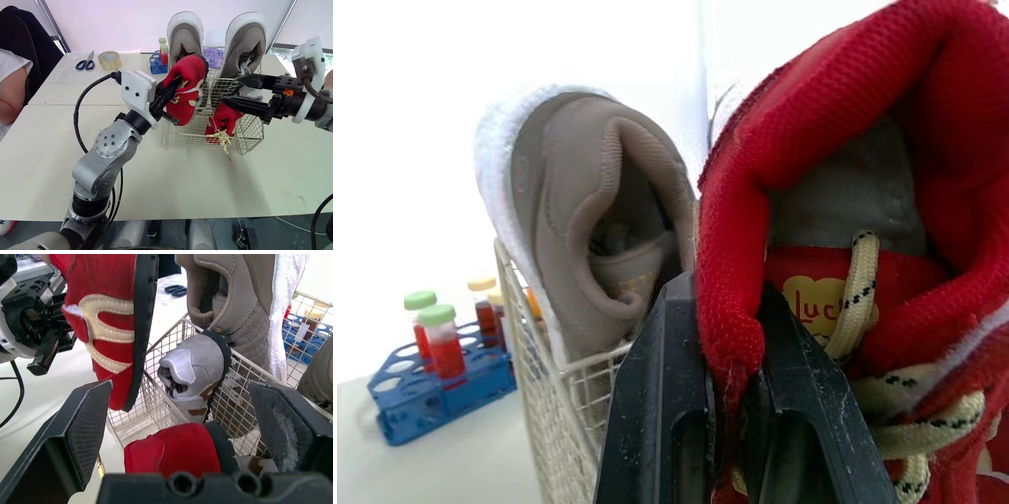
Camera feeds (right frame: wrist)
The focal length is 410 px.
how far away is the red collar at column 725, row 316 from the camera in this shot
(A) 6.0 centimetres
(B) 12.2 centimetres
A
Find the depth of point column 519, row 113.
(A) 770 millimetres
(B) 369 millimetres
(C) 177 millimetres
C
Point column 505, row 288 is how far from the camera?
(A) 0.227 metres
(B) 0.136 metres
A
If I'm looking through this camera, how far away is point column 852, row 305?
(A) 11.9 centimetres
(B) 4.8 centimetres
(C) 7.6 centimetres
C
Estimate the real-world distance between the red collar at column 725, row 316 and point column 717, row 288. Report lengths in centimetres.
0.4 centimetres.
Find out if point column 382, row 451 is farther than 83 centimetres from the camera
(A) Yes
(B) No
B
